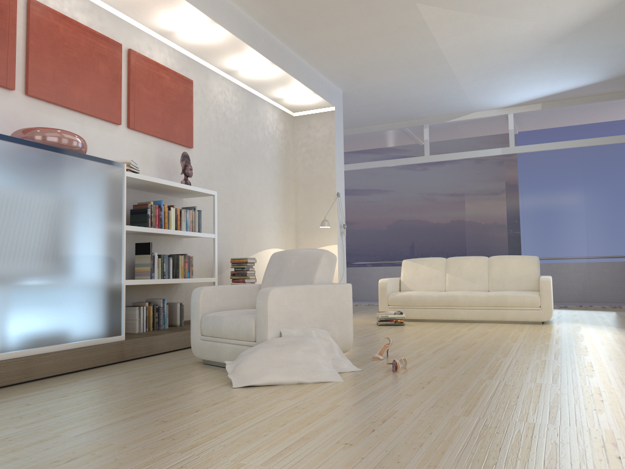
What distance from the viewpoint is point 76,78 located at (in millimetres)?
4719

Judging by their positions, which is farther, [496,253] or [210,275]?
[496,253]

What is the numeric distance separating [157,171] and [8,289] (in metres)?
2.54

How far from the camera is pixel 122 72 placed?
528 cm

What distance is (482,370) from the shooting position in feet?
11.7

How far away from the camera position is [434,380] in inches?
130

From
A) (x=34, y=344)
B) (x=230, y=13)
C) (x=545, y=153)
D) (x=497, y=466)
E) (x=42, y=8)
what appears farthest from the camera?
(x=545, y=153)

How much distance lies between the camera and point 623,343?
4745 mm

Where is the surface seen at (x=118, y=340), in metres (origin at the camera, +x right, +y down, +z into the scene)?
(-1.49, 0.82, 4.17)

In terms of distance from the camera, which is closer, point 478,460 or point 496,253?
point 478,460

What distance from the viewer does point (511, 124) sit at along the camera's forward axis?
384 inches

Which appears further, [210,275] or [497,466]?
[210,275]

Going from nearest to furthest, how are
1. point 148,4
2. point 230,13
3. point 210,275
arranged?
point 148,4, point 230,13, point 210,275

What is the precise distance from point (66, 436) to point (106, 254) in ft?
6.70

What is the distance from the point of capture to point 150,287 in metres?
5.50

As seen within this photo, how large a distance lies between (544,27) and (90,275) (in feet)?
19.2

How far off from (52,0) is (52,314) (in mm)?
2715

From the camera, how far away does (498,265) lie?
7.32 m

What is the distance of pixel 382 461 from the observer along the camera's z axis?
189cm

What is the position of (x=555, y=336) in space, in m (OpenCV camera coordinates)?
(2.37, 1.00, 5.30)

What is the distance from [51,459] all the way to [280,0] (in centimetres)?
511

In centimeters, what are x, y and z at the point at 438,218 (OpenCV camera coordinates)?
(369, -47, 1584)

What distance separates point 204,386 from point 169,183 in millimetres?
2473
